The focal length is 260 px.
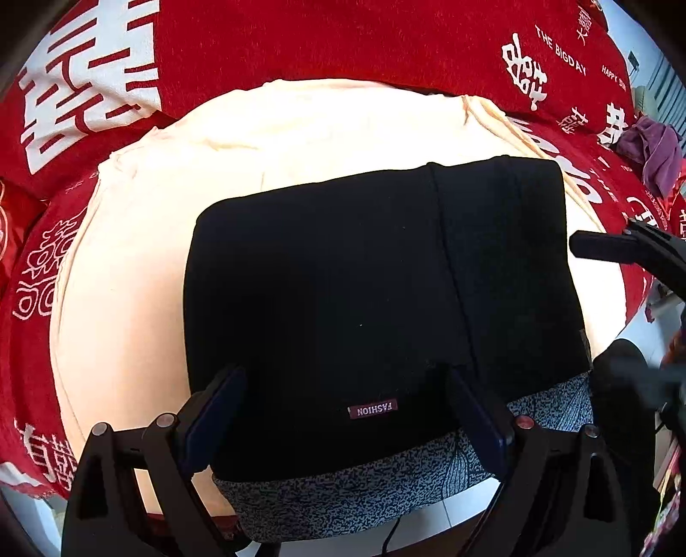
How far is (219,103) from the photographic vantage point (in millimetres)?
299

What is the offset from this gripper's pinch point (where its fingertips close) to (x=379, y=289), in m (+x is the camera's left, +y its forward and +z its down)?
(-0.017, 0.000, -0.037)

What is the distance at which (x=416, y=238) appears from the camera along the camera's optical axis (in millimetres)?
136

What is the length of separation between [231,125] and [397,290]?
33.5 centimetres

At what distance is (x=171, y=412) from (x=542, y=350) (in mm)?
254

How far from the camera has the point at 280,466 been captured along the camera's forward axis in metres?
0.103

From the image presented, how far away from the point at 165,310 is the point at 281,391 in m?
0.142

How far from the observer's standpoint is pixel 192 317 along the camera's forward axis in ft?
0.436

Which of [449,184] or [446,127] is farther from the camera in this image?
[446,127]

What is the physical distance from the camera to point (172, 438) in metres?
0.060

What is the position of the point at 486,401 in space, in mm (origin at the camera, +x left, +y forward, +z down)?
(-51, 81, 39)

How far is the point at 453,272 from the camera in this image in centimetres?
13.1

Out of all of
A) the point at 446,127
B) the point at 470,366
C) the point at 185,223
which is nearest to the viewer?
the point at 470,366

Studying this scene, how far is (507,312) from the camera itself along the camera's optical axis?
4.86 inches

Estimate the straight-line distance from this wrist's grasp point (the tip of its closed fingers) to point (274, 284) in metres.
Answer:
0.054

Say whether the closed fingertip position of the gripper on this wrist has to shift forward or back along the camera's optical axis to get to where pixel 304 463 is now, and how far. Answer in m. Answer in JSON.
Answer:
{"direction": "back", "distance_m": 0.027}

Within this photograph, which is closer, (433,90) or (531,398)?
(531,398)

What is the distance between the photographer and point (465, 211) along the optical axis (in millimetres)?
136

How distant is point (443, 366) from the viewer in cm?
11.9

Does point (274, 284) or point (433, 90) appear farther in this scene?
point (433, 90)

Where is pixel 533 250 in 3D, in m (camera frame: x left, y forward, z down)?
(-0.113, 0.129, -0.025)

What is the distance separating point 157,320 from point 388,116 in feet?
1.223

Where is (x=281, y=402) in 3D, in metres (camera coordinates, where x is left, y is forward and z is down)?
(0.030, 0.115, 0.051)

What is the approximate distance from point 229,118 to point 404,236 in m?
0.333

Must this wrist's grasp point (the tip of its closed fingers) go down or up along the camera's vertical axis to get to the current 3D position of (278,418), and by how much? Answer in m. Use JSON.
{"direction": "down", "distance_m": 0.024}

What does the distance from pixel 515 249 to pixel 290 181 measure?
0.711 feet

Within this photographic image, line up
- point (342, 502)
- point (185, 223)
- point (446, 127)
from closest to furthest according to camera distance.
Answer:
1. point (342, 502)
2. point (185, 223)
3. point (446, 127)
